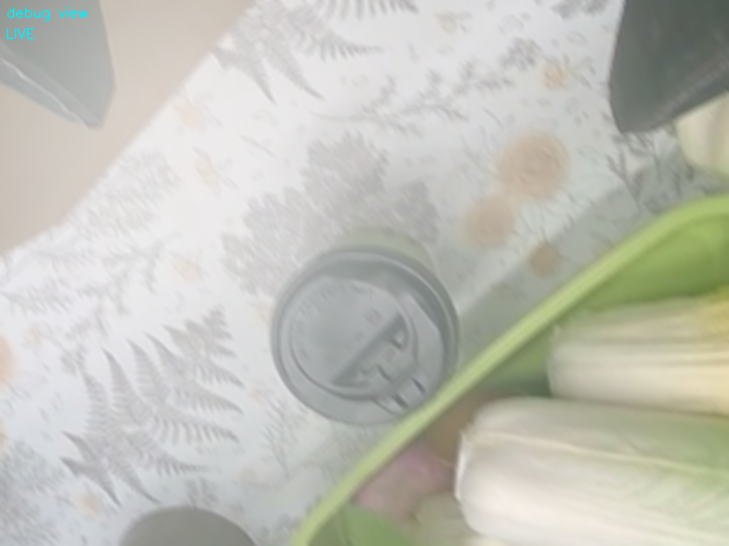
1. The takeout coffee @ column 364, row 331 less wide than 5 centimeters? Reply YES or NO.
NO.
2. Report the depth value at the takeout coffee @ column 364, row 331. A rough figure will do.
That's 42 centimeters.
